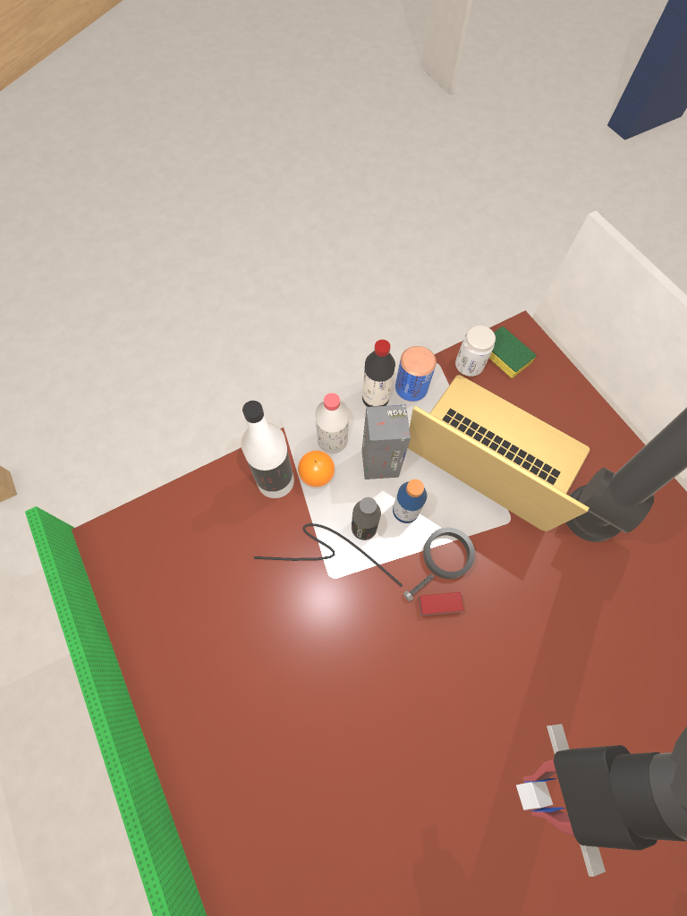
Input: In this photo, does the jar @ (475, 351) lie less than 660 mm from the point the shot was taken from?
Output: No
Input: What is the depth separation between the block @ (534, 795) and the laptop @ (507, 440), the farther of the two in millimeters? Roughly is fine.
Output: It's 502 mm farther away.
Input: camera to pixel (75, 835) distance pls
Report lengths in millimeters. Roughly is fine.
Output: I'd estimate 1515 mm.
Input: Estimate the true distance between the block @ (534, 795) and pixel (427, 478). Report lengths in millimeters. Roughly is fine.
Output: I'd say 583 mm.
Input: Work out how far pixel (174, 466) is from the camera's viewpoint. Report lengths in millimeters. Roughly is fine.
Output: The depth is 2012 mm.
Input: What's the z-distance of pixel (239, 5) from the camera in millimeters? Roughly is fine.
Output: The camera is 3405 mm from pixel (239, 5).
